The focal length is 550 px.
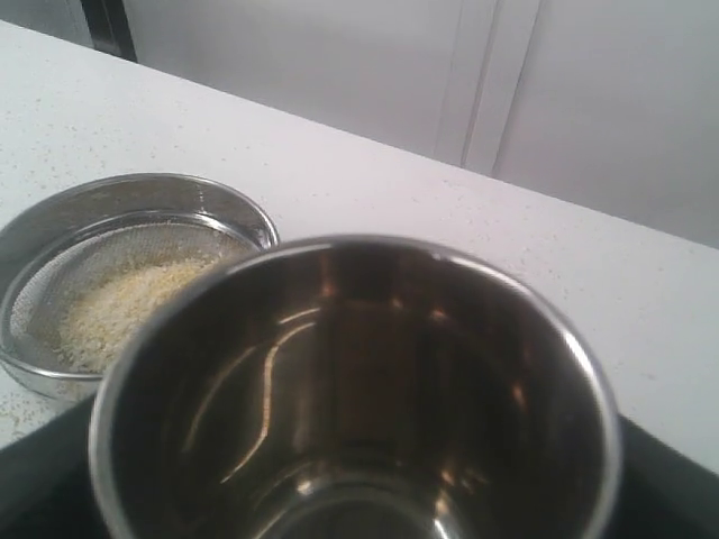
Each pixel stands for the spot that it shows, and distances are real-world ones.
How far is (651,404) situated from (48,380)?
0.418 m

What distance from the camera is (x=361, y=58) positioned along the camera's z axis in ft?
3.808

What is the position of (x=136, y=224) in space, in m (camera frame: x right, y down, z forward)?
(-0.209, -0.022, 0.524)

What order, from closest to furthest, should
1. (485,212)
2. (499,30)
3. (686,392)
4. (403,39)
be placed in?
(686,392), (485,212), (499,30), (403,39)

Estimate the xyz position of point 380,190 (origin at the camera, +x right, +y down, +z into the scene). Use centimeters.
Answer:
(2.4, -6.1, 59.2)

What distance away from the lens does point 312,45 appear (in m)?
1.182

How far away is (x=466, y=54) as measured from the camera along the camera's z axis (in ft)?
3.509

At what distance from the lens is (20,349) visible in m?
0.417

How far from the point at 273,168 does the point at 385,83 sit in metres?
0.639

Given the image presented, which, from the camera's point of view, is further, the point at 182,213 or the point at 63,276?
the point at 182,213

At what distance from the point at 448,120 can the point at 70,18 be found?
2.966 feet

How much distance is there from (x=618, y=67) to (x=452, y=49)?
0.984 feet

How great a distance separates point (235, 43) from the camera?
124.8 centimetres

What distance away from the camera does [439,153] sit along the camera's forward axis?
48.70 inches

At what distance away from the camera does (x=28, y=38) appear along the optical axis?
2.739 ft

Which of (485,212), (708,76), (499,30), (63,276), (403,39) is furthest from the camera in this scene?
(403,39)

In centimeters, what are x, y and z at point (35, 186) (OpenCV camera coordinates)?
(-33.4, -6.3, 57.9)

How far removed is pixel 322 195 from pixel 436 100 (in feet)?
2.162

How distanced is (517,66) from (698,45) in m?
0.292

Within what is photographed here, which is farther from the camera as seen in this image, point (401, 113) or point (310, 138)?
point (401, 113)

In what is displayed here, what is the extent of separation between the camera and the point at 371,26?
110.6cm

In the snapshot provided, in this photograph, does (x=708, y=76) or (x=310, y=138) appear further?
(x=708, y=76)

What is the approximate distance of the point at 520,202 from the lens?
587 mm
